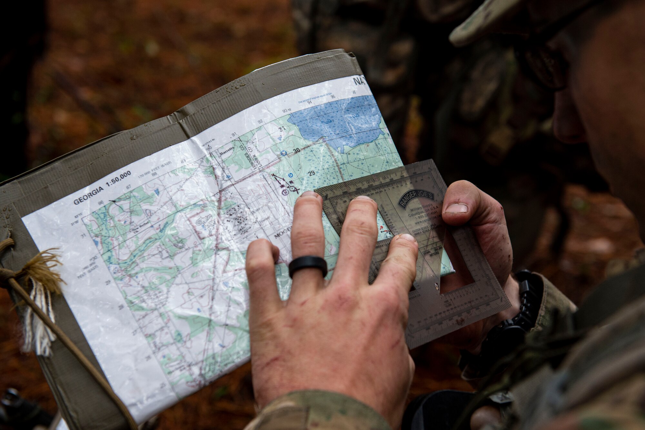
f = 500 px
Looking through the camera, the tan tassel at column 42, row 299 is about 33.6 centimeters away.
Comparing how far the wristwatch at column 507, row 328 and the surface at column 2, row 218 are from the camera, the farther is the wristwatch at column 507, row 328.
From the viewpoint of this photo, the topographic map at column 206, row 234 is 36.4 centimeters away.
